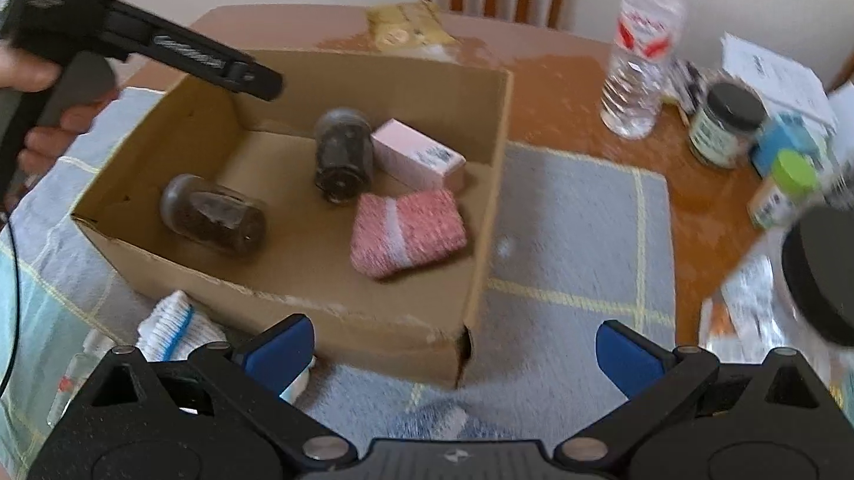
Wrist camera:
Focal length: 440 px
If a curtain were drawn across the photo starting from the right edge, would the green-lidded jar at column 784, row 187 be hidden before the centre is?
Yes
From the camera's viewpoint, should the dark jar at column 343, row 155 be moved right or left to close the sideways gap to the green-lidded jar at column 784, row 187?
Right
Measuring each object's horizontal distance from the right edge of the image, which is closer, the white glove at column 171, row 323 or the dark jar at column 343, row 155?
The dark jar
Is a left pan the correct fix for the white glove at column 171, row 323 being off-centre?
Yes
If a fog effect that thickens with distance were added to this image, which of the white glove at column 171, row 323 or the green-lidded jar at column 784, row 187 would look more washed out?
The green-lidded jar
